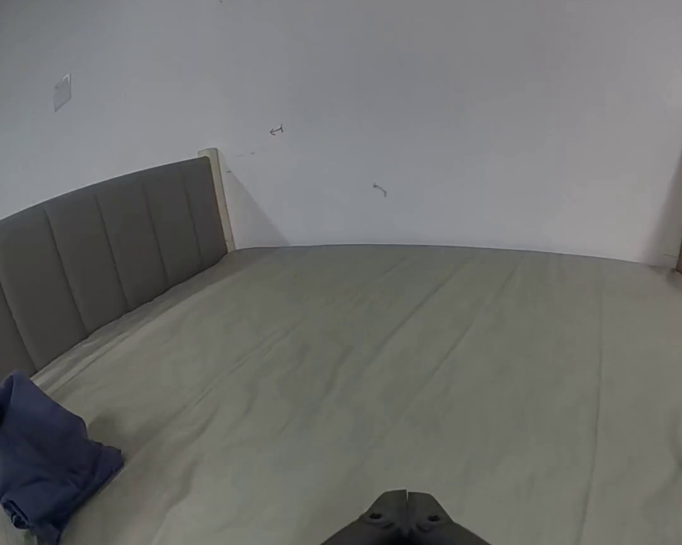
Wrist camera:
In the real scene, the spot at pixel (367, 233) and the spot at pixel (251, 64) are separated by 71.1 centimetres, point to point.
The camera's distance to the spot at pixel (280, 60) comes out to 105.4 centimetres.
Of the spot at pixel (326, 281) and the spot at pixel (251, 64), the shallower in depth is the spot at pixel (326, 281).
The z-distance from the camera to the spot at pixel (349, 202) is 113.2 centimetres.
